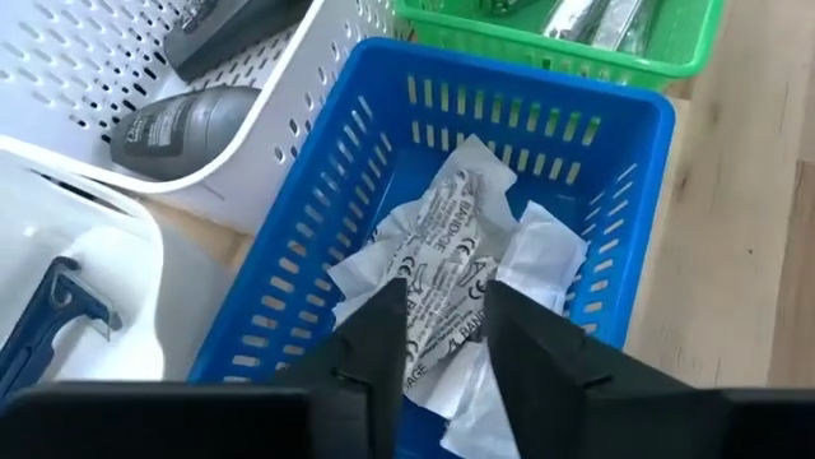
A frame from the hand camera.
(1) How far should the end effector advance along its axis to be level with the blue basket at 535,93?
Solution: 2.2 inches
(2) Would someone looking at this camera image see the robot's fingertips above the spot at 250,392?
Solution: yes
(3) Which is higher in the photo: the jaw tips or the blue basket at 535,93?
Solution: the blue basket at 535,93
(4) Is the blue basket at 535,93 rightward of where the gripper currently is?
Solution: yes
